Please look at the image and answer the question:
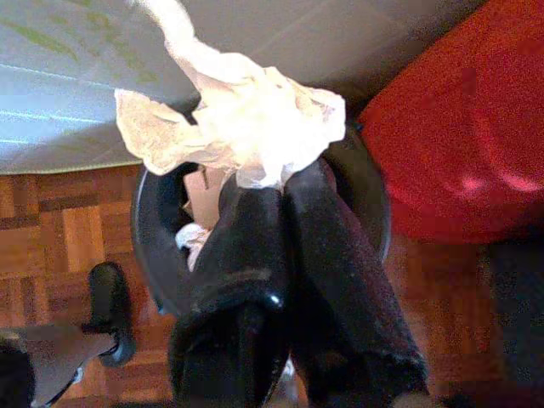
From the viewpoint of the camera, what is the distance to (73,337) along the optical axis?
18.27 inches

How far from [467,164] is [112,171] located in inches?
23.56

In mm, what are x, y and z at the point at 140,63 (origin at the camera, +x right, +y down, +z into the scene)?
(-110, -115, 288)

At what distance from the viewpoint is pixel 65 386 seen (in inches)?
16.06

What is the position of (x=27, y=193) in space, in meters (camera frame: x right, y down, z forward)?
(-0.477, -0.013, 0.669)

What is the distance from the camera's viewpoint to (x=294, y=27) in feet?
0.895

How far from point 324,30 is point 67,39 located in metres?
0.195

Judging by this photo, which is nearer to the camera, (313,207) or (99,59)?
(313,207)

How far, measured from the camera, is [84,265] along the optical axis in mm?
662

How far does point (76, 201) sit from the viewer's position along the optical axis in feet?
2.167

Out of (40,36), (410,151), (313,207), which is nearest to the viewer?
(313,207)

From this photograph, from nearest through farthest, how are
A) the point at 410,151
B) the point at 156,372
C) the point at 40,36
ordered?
the point at 40,36 < the point at 410,151 < the point at 156,372

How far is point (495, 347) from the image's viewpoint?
65.6cm

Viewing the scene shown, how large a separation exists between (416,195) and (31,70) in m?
0.372

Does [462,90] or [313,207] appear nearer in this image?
[313,207]

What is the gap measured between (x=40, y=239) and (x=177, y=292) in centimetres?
41.9

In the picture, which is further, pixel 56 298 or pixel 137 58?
pixel 56 298

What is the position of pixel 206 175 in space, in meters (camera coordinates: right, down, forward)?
(-0.085, -0.032, 0.453)

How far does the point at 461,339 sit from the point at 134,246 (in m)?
0.629

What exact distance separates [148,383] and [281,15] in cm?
68.4

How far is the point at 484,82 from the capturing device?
215 mm

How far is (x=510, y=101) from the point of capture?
20.4cm

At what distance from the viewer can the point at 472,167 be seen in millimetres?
263
